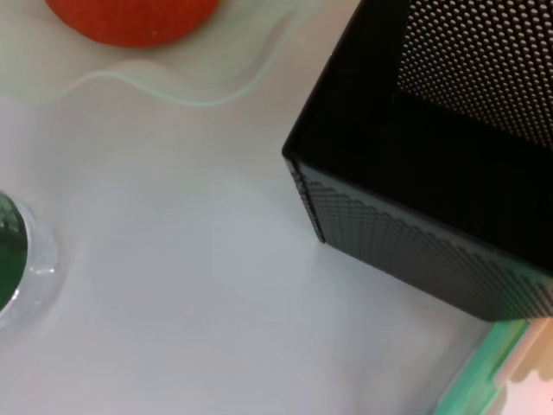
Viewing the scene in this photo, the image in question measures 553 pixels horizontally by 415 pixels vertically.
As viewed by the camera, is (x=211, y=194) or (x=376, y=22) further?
(x=211, y=194)

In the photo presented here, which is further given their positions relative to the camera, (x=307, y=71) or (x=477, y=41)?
(x=307, y=71)

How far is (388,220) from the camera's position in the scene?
125 mm

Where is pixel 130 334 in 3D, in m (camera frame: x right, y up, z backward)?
(-0.062, -0.051, -0.215)

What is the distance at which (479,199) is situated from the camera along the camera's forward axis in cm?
20.7

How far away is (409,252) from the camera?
148mm

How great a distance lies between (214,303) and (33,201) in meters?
0.096

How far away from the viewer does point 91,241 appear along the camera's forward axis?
0.227 meters

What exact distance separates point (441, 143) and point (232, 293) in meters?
0.105

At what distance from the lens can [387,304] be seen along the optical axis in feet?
0.669

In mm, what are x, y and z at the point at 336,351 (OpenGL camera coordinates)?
(21, -55, -202)

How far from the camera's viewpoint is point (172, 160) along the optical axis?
23.1 cm

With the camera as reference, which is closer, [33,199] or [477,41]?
[477,41]

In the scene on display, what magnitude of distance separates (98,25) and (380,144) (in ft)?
0.433

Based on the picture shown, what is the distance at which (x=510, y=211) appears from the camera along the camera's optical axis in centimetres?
20.5

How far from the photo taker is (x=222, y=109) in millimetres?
234

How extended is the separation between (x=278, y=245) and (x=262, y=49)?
9.0 cm

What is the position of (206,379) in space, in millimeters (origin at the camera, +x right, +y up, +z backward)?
(-30, -67, -207)

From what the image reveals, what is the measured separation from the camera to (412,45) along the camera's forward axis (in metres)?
0.182

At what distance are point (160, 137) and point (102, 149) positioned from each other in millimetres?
27

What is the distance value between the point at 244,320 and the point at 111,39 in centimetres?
14.0
